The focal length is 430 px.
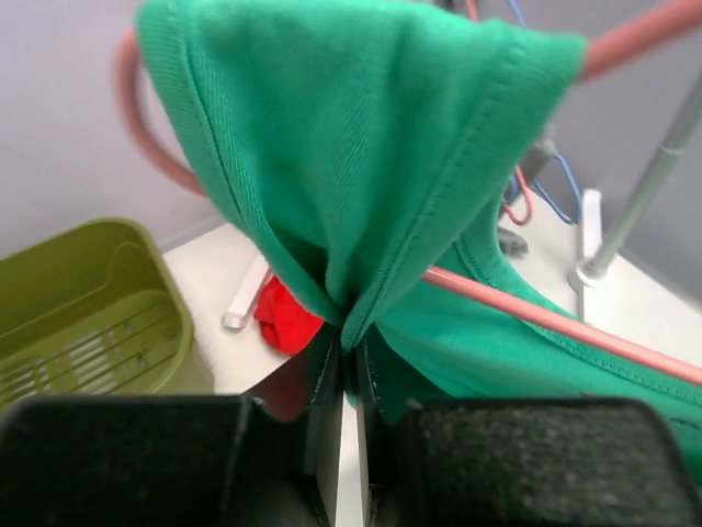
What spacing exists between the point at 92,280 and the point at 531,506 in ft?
2.24

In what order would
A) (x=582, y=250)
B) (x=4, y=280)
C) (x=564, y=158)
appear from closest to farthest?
(x=4, y=280), (x=582, y=250), (x=564, y=158)

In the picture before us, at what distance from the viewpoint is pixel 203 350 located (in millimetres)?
619

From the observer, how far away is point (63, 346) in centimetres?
60.9

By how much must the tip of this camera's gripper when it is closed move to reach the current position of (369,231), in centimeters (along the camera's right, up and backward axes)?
(0.6, 2.7, 3.6)

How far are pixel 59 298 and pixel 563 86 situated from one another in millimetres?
683

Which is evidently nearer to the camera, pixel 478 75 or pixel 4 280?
pixel 478 75

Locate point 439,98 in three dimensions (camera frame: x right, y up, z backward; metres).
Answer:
(0.018, 0.036, -0.089)

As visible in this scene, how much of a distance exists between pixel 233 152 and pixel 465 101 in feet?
0.17

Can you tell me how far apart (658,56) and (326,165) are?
2.208 feet

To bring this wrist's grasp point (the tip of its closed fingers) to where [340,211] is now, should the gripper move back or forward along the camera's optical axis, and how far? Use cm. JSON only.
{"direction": "back", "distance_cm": 4.0}

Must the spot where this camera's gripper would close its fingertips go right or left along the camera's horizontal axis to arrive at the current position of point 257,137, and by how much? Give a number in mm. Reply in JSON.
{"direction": "left", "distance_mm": 22}

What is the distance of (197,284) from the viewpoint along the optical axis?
0.69 metres

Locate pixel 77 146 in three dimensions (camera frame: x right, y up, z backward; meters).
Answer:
(-0.373, 0.167, -0.574)

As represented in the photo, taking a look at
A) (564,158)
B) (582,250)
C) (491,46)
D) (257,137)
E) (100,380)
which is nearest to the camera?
(491,46)

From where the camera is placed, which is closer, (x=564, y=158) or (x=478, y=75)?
(x=478, y=75)

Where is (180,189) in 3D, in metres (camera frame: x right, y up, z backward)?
(-0.287, 0.134, -0.708)

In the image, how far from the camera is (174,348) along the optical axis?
0.60 metres

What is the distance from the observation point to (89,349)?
1.993 feet

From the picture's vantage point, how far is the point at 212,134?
0.10 metres

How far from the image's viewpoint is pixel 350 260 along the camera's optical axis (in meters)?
0.12

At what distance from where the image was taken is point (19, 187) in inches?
22.26

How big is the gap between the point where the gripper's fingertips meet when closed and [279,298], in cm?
47.0

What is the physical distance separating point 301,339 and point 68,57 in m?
0.44

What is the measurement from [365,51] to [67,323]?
26.86 inches

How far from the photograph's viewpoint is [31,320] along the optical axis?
1.934ft

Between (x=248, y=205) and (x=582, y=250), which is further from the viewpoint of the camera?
(x=582, y=250)
